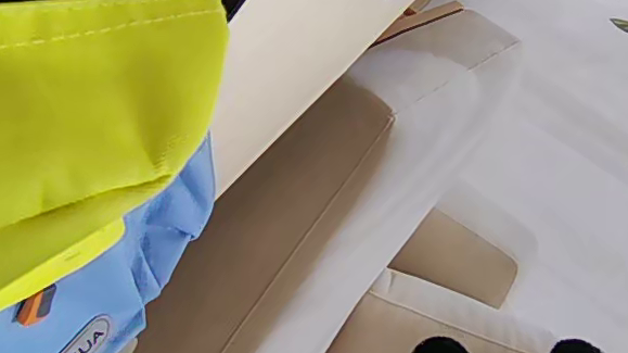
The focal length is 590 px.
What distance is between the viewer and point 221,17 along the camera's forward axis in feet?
0.620

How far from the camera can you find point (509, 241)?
0.617 m

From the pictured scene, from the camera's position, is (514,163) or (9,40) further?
(514,163)

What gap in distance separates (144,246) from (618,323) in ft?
1.598

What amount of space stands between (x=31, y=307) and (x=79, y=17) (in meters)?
0.178

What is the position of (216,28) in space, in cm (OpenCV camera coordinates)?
(-2.7, -4.3, 18.2)

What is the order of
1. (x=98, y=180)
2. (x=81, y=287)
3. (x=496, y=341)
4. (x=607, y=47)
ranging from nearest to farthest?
1. (x=98, y=180)
2. (x=81, y=287)
3. (x=496, y=341)
4. (x=607, y=47)

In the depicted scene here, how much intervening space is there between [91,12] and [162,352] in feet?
1.547

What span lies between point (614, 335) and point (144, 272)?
473mm

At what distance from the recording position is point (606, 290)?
23.64 inches

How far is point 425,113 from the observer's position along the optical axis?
697 mm

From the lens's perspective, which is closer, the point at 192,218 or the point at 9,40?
the point at 9,40

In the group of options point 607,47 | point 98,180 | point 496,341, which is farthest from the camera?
point 607,47

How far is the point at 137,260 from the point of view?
0.347 m

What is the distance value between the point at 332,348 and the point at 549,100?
0.428 m

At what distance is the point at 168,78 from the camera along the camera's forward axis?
158 millimetres

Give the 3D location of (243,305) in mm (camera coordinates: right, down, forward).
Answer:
(-62, 121, 581)

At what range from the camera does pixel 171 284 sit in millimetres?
592

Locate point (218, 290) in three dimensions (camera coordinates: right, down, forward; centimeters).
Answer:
(-8.6, 10.8, 58.9)

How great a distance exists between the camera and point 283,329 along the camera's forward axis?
56.8 cm

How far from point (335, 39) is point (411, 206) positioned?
8.30 inches

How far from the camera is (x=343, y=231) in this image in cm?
61.0
